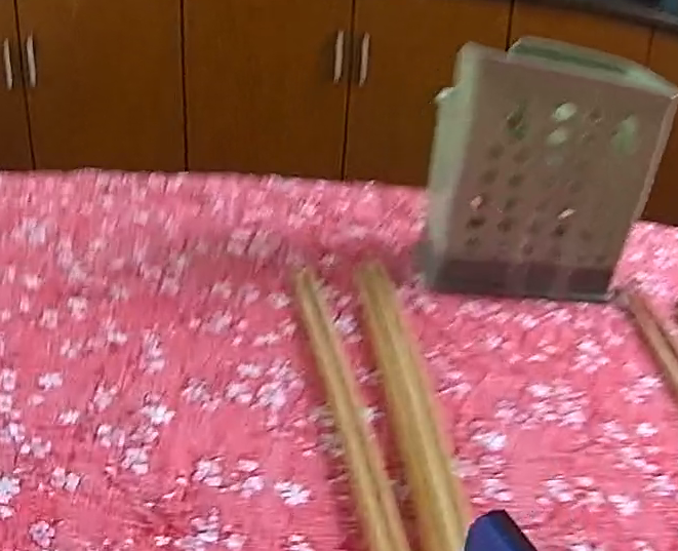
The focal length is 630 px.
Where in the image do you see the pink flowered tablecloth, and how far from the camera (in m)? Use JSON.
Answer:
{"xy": [4, 395], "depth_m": 0.256}

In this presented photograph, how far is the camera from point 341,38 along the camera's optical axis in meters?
1.395

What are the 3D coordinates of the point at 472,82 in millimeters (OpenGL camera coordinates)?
(71, 99, -310)

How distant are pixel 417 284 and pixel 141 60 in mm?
1198

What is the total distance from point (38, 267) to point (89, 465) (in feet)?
0.552

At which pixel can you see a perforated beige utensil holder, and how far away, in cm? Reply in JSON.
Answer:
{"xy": [548, 180], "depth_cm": 34.6}

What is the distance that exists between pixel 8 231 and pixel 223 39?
1097mm

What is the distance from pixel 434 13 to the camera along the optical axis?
1387mm

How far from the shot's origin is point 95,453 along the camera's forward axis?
0.236m

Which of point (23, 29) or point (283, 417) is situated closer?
point (283, 417)

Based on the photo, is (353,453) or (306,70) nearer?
(353,453)

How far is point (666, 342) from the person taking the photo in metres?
0.362

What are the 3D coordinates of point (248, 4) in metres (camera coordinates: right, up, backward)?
(-0.178, 0.614, -1.324)

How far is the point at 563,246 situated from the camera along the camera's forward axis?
370 mm

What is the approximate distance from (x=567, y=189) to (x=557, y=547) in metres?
0.203

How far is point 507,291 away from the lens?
0.382m

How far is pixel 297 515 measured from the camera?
0.742ft

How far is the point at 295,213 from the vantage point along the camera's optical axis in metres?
0.443

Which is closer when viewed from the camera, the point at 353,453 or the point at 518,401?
the point at 353,453
